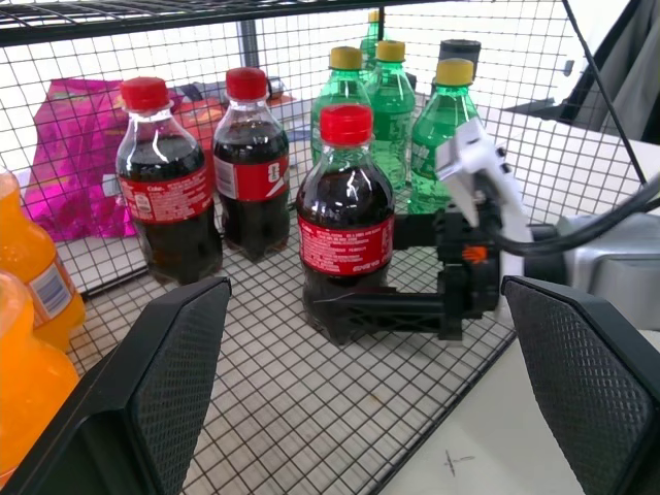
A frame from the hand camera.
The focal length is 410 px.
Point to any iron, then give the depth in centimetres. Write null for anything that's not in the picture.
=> null
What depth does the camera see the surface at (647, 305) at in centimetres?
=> 20.2
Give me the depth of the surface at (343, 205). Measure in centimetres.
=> 23.5
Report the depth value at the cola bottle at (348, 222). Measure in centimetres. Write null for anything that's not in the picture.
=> 23.6
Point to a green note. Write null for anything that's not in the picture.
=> null
